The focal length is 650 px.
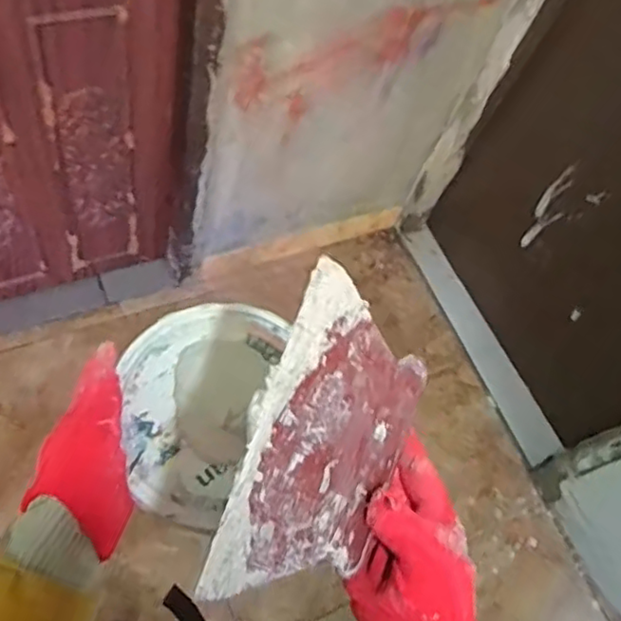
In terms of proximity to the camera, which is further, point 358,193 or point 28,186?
point 358,193

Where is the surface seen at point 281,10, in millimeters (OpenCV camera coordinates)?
(-45, -468, 1011)

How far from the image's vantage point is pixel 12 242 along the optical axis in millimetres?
1368

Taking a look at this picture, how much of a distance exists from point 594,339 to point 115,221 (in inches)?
44.10

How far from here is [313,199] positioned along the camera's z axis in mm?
1610

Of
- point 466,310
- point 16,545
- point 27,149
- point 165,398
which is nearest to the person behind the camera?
point 16,545

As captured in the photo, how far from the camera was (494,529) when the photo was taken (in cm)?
161.5

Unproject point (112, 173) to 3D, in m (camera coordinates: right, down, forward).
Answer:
(-0.397, -0.275, 1.299)

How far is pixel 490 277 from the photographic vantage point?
1792mm

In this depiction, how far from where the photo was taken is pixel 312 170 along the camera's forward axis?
150.5 centimetres

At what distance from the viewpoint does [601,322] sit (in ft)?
4.772

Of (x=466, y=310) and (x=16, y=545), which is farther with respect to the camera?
(x=466, y=310)

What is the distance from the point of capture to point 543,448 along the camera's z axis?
5.401 ft

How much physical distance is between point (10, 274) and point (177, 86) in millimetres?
628

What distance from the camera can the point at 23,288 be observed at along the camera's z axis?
4.986 ft

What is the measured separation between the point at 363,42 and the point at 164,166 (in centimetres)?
48.4

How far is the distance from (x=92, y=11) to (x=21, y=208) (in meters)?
0.460

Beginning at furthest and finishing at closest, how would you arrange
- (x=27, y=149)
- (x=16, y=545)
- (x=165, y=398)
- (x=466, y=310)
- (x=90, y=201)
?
1. (x=466, y=310)
2. (x=90, y=201)
3. (x=27, y=149)
4. (x=165, y=398)
5. (x=16, y=545)

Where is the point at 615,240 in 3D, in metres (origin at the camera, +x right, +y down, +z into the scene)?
(0.663, -0.151, 1.406)

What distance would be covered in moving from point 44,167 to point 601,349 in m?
1.228

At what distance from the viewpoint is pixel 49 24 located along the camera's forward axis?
3.172 ft

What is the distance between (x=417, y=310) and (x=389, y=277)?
120 millimetres

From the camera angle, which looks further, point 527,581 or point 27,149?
point 527,581
